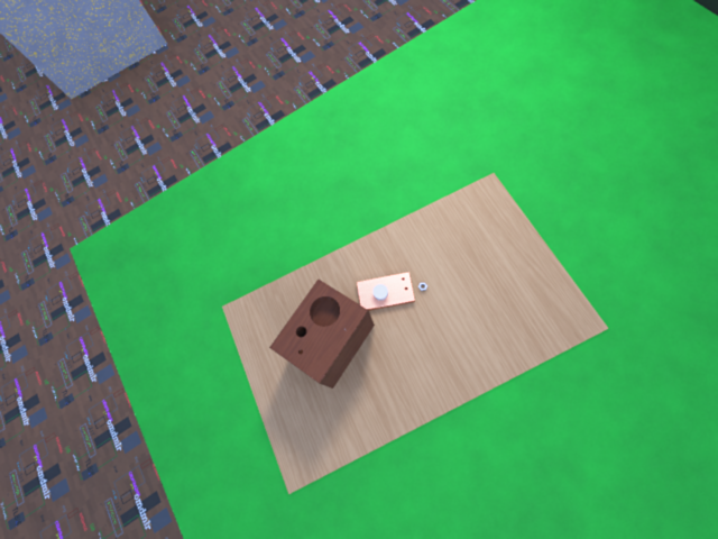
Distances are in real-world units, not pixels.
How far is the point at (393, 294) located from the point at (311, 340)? roughly 134 mm
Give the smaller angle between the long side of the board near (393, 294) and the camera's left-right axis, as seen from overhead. roughly 9°
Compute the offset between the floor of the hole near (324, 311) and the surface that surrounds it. roughly 16 mm
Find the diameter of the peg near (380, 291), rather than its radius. roughly 20 mm
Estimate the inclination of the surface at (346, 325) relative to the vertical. roughly 90°
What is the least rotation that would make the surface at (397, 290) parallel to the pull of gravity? roughly 90°
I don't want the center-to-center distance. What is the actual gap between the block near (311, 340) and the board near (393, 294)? roughly 6 mm
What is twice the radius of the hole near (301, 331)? roughly 13 mm
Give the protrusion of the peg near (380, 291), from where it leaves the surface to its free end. roughly 9 mm
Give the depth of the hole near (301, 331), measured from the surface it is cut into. roughly 24 mm
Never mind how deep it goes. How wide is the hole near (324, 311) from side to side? roughly 35 mm
